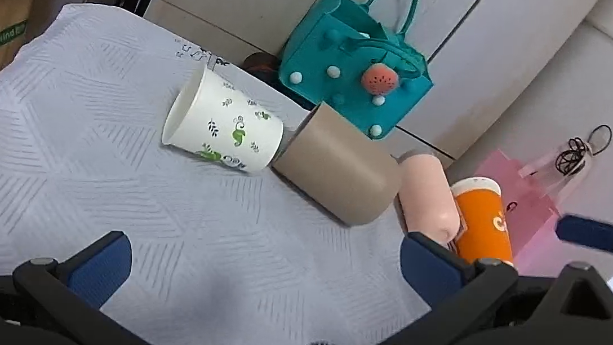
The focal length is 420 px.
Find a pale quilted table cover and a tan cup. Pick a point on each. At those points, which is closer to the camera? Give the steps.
Pale quilted table cover: at (60, 156), depth ≈ 26.3 cm
Tan cup: at (338, 173), depth ≈ 36.0 cm
Depths: 26.3 < 36.0
Answer: pale quilted table cover
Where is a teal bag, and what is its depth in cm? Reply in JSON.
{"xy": [355, 77], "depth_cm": 86.2}
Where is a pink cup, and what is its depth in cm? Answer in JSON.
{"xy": [429, 195], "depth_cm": 44.0}
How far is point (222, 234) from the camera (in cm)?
30.0
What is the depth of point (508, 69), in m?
1.081
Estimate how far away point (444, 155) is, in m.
1.284
